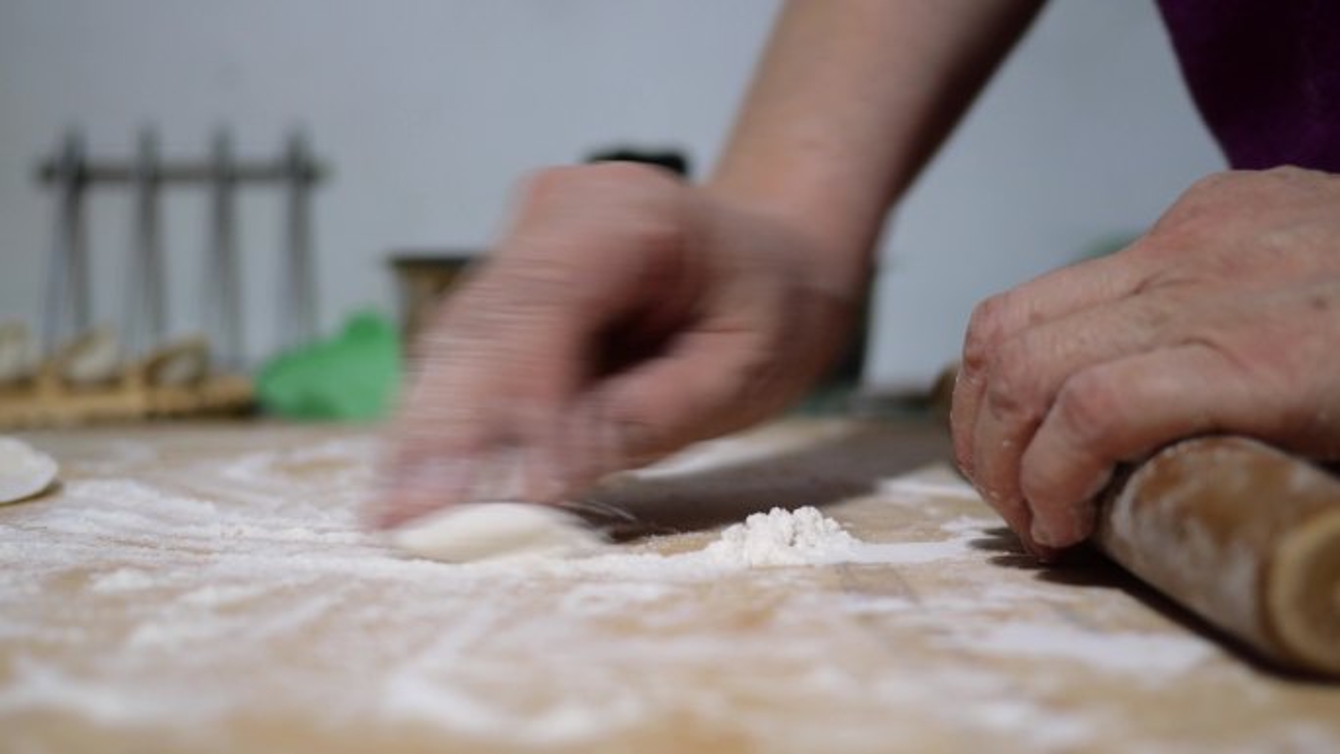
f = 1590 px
Where along the depth axis is the surface at column 841, row 40, counting from the camera, in millimetres? Format: JSON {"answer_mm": 757}
Distance from the white dough seen at column 496, row 533 to the pile of flour seen at column 782, row 539, in millimetres? Format: JSON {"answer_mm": 106}
What is the depth value of the white dough seen at column 496, row 533, in millimetres? Format: JSON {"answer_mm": 560}
Report the point-to-point distance between the surface at column 1196, row 367 and the surface at column 841, row 40. Answer in millimetres. Format: JSON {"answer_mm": 329}
depth of the pile of flour seen at column 782, row 539
Answer in millimetres. Format: JSON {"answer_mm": 584}
